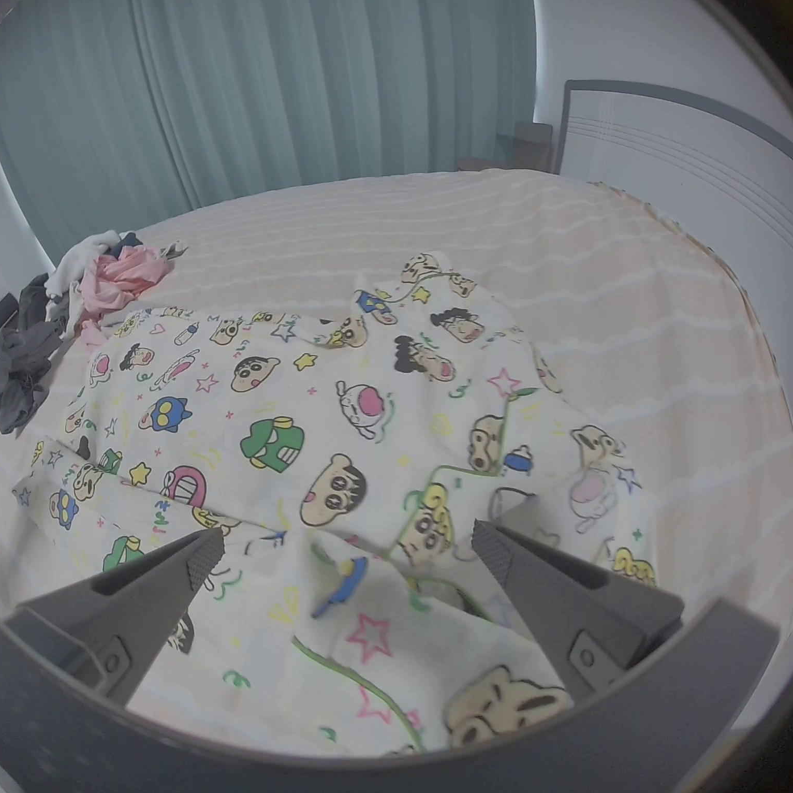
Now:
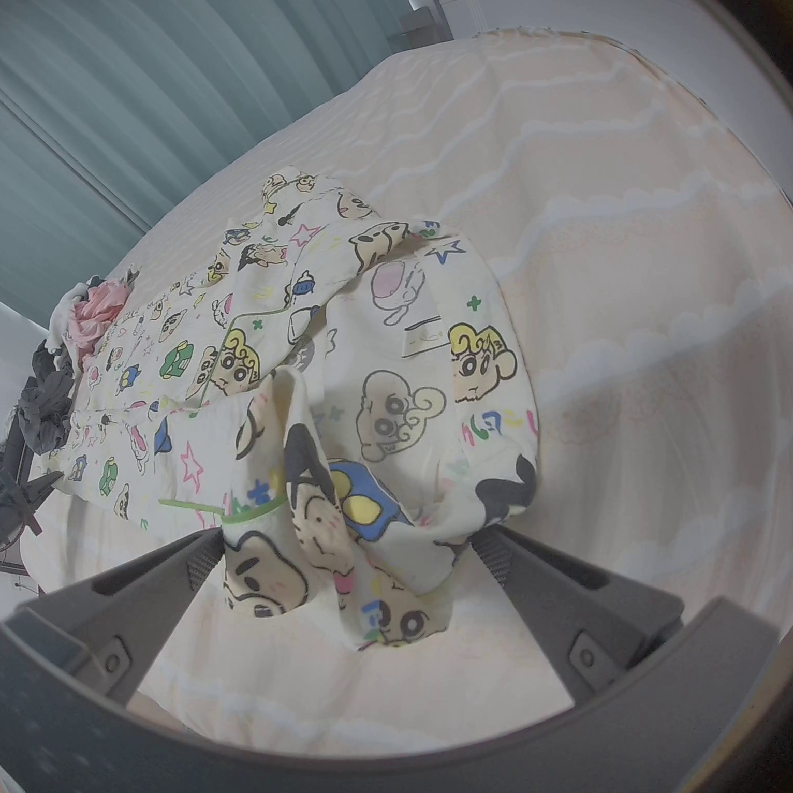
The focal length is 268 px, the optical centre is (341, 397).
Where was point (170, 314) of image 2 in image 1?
[250, 353]
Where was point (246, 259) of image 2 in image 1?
[409, 359]
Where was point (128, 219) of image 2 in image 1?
[182, 185]
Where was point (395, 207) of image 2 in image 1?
[572, 388]
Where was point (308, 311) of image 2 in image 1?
[522, 496]
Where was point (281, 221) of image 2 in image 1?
[434, 319]
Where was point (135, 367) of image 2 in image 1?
[181, 402]
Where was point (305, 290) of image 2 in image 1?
[519, 467]
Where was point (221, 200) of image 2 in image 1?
[311, 226]
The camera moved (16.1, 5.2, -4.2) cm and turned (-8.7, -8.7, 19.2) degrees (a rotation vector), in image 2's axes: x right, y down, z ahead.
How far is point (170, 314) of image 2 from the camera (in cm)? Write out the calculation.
In image 1: (250, 353)
Lens distortion: too large to triangulate
Estimated depth ≈ 31.9 cm
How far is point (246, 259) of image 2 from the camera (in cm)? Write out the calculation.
In image 1: (409, 359)
Lens distortion: too large to triangulate
Estimated depth ≈ 23.6 cm
